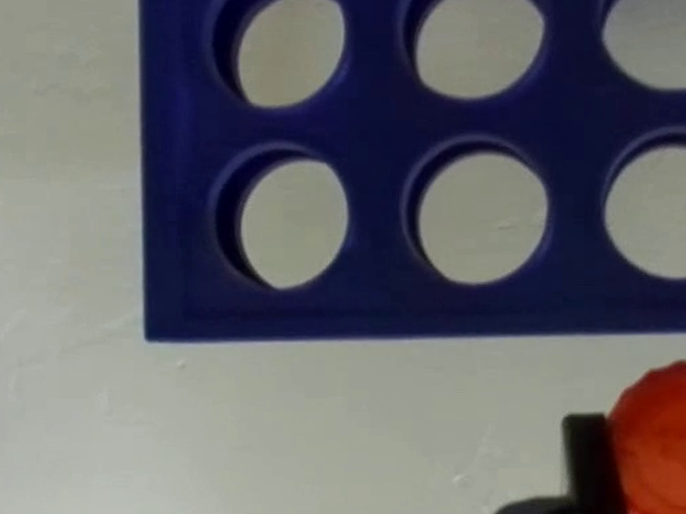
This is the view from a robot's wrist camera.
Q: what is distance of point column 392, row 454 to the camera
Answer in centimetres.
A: 31.4
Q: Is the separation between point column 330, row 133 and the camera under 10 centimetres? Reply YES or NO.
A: NO
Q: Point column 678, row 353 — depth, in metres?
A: 0.306
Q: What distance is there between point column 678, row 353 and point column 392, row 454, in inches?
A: 3.9
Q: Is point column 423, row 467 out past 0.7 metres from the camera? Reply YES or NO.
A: NO
